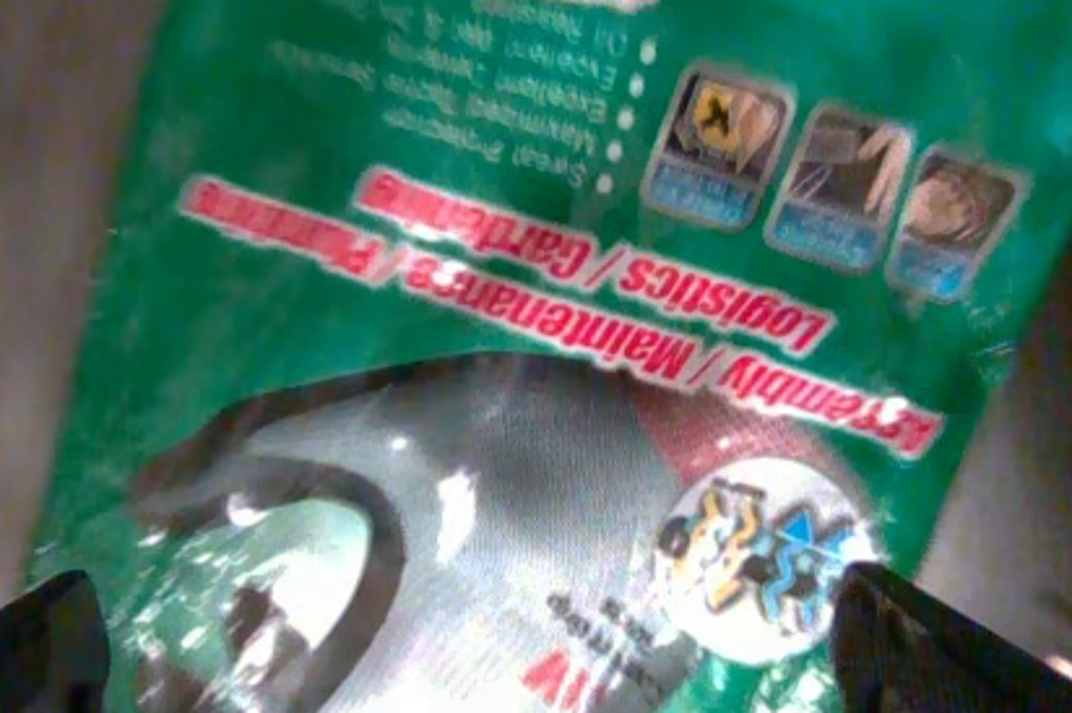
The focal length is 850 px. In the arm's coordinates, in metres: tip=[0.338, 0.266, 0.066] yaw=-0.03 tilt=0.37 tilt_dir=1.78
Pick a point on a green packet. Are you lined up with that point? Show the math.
Green packet: at (623, 136)
Spot straight below the gripper: (484, 521)
Offset right in the image ~ 0.018 m
Offset up in the image ~ 0.056 m
Image right, in the arm's axes = (cos(yaw), sin(yaw)) = (cos(-0.03), sin(-0.03)) = (1.000, -0.030)
Image up, in the arm's axes = (-sin(yaw), cos(yaw)) = (0.030, 1.000)
Move = offset right * image right + offset up * image up = 0.018 * (1.000, -0.030) + 0.056 * (0.030, 1.000) = (0.020, 0.055) m
Target = tip + move = (0.338, 0.266) + (0.020, 0.055) = (0.358, 0.321) m
Length of the move = sqrt(0.020**2 + 0.055**2) = 0.059 m
Lined up (within 0.02 m)? 0.059 >= 0.02, so no
